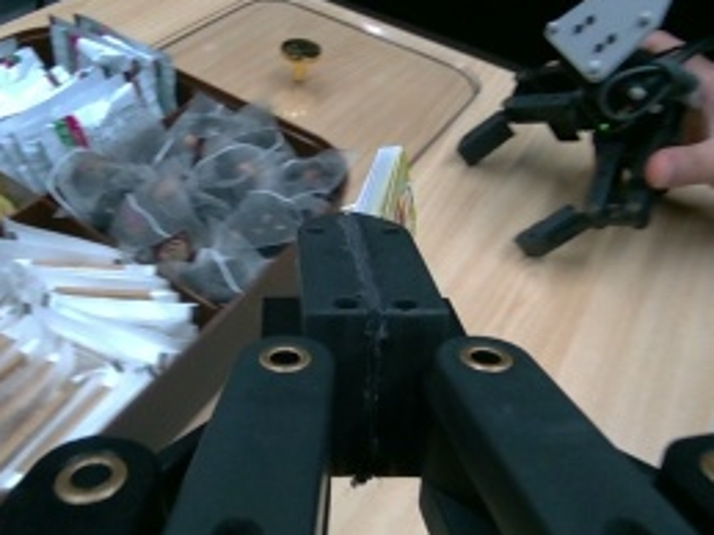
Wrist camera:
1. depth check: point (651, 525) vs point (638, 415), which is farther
Point (638, 415) lies farther out.
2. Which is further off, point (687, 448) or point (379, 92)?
Point (379, 92) lies farther out.
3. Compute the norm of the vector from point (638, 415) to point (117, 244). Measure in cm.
About 28.2 cm, straight-line.
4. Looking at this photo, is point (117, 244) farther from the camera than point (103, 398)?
yep
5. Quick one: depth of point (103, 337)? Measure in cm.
It's roughly 24.6 cm from the lens.
